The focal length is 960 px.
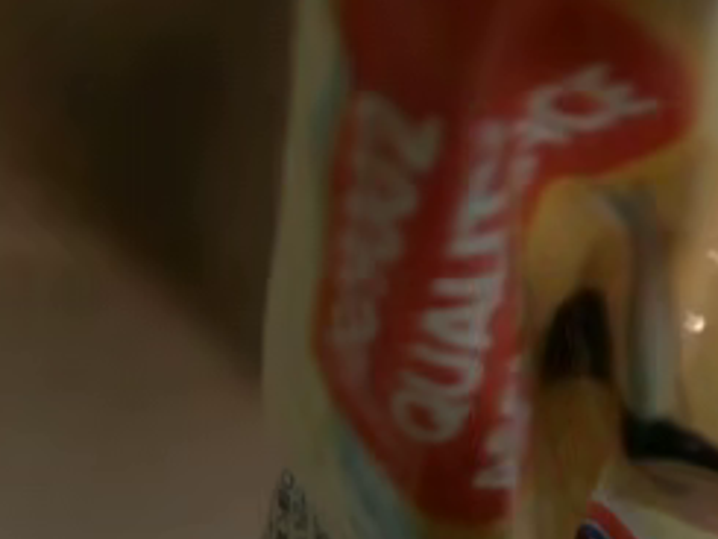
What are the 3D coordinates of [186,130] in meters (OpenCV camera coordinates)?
(-0.067, -0.056, 0.388)

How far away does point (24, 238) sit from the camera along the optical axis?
36.4 centimetres

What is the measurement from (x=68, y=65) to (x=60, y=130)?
26 millimetres

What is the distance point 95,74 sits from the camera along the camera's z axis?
1.250 ft

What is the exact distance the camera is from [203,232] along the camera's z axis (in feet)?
1.257

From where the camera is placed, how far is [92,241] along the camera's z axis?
1.216ft

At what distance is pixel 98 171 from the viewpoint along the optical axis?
1.230ft

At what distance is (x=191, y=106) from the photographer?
15.35 inches

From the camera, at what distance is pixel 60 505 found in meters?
0.352

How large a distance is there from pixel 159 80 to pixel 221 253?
0.240 feet

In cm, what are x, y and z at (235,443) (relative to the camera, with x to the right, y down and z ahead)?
(-4.5, 6.6, 37.3)

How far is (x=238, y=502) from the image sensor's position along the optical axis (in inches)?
14.55

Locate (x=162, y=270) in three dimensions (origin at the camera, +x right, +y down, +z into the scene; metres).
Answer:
(-0.074, 0.000, 0.376)

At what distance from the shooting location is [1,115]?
1.209 feet
